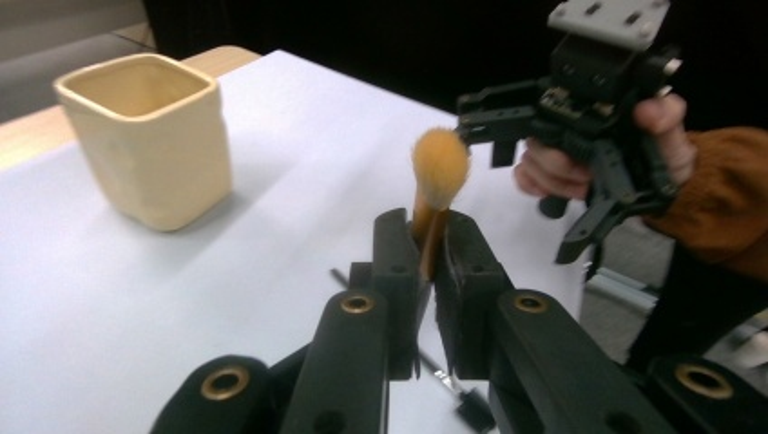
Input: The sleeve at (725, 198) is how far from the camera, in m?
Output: 0.279 meters
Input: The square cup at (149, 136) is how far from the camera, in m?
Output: 0.256 meters
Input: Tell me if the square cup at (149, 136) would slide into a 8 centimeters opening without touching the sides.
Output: no
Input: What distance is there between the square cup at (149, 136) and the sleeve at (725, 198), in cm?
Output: 40.1 centimeters
